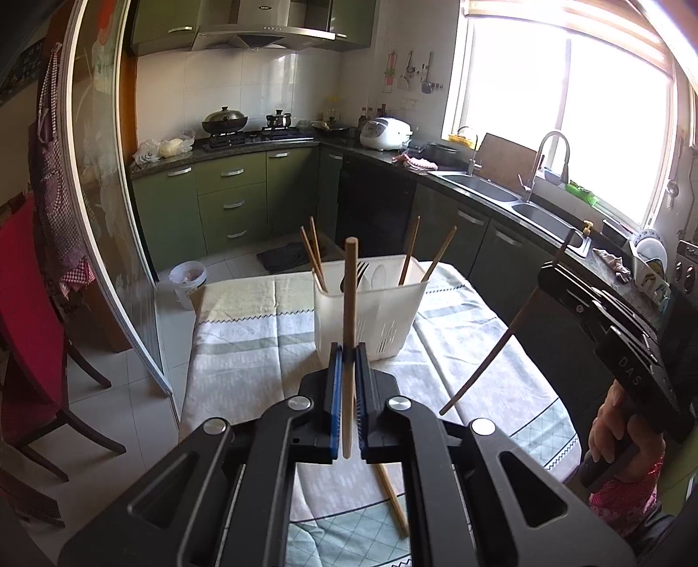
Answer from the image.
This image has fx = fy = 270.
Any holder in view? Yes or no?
Yes
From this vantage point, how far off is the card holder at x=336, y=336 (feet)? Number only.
Can't see any card holder
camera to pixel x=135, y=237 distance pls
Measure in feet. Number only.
3.9
